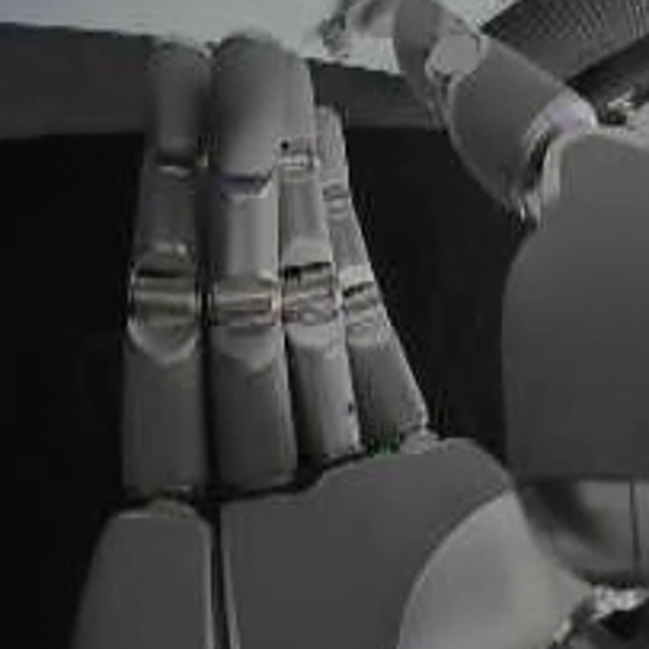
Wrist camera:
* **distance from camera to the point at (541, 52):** 472 mm
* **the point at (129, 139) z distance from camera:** 330 mm
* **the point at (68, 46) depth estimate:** 200 mm
